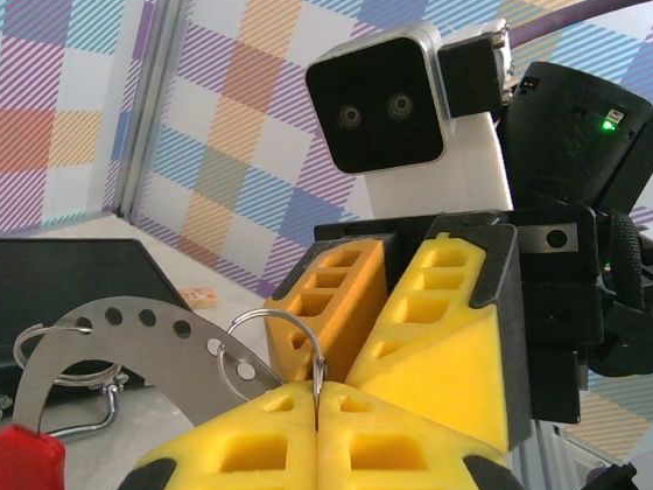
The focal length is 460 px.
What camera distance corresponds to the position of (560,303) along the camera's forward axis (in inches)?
5.74

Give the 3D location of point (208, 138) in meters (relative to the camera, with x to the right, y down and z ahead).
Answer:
(-0.203, -0.183, 0.773)

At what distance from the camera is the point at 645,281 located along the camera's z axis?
9.01 inches

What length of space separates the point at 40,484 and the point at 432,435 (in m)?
0.124

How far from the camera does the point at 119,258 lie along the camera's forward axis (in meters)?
0.541

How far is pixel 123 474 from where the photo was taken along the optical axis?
37.6 centimetres

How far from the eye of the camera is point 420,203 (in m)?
0.165

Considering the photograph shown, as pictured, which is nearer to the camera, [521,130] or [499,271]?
[499,271]

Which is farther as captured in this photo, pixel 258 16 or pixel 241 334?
pixel 258 16

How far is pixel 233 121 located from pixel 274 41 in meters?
0.143

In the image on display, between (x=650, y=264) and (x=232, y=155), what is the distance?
637 mm

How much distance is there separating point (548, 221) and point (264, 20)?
66.3cm

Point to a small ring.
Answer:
[274, 310]

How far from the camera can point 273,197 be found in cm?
76.3

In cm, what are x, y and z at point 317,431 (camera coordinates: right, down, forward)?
(-0.1, 2.9, 7.2)

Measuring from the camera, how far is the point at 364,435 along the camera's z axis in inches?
2.83

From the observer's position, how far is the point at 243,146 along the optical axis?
2.484ft

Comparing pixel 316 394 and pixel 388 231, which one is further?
pixel 388 231
